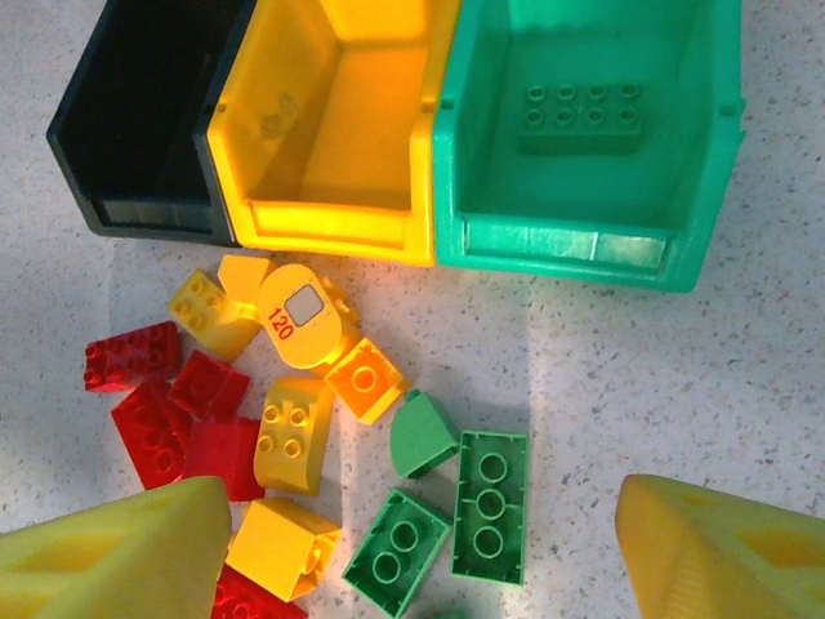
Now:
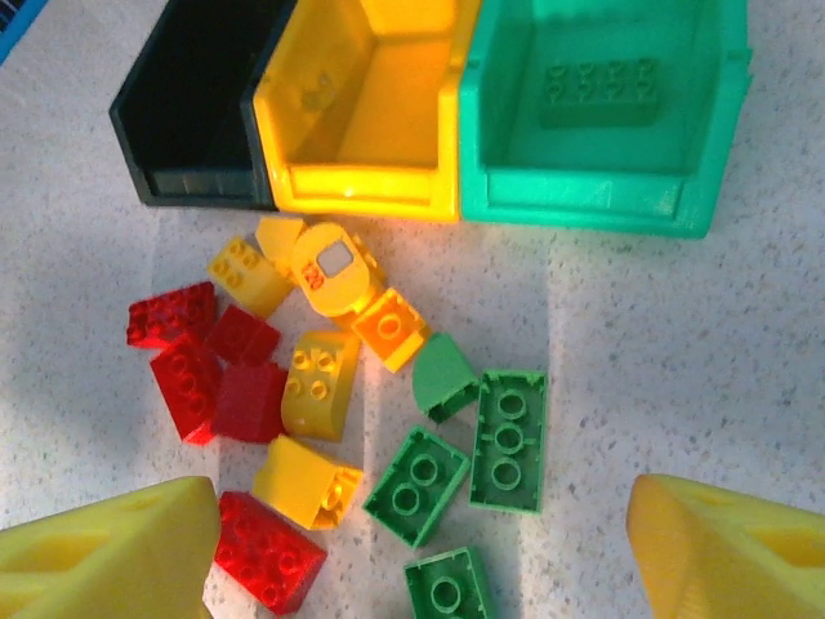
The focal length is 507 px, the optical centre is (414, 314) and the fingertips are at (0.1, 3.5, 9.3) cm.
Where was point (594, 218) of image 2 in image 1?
[578, 269]
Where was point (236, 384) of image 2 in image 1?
[205, 441]
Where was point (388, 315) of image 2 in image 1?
[363, 366]
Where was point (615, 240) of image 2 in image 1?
[597, 284]
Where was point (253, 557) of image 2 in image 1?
out of view
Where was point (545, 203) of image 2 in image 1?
[526, 251]
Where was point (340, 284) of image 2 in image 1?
[311, 334]
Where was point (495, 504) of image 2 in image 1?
[478, 575]
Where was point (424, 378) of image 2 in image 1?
[402, 440]
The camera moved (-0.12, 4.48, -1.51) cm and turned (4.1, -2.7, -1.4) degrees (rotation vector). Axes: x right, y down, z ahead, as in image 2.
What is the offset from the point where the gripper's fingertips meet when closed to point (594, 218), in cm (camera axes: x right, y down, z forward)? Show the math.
Same point in image 1: (578, 269)
Lens distortion: small
Without the rotation = (578, 269) rotated by (-4.1, 2.7, 1.4) degrees = (605, 309)
Shift in y = 309 - 218 = 91 px
Pixels from centre = 309 - 314 = -5 px
Depth = (focal length · move down - pixels from centre · move ahead) / shift = (507 · 4.48 - (-5) · (-1.51)) / 91 = (2271.36 - 7.55) / 91 = 2263.81 / 91 = 24.9 cm
Right of the camera = (x - centre x) · depth / focal length = (594 - 414) · 24.9 / 507 = 8.8 cm
Down from the camera = (y - centre y) · depth / focal length = (218 - 314) · 24.9 / 507 = -4.7 cm
From the fingertips = (right, down, depth) - fingertips = (8.8, -4.7, 24.9) - (0.1, 3.5, 9.3) = (8.7, -8.2, 15.6) cm
Would the fingertips close on that exact spot? no
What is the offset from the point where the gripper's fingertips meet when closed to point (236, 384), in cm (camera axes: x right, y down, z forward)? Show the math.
Same point in image 1: (205, 441)
Lens distortion: small
Without the rotation = (205, 441) rotated by (-4.1, 2.7, 1.4) degrees = (225, 473)
Shift in y = 473 - 384 = 89 px
Pixels from centre = 473 - 314 = 159 px
Depth = (focal length · move down - pixels from centre · move ahead) / shift = (507 · 4.48 - 159 · (-1.51)) / 89 = (2271.36 - (-240.09)) / 89 = 2511.45 / 89 = 28.2 cm
Right of the camera = (x - centre x) · depth / focal length = (236 - 414) · 28.2 / 507 = -9.9 cm
Down from the camera = (y - centre y) · depth / focal length = (384 - 314) · 28.2 / 507 = 3.9 cm
From the fingertips = (right, down, depth) - fingertips = (-9.9, 3.9, 28.2) - (0.1, 3.5, 9.3) = (-10.0, 0.4, 18.9) cm
Would the fingertips close on that exact spot? no
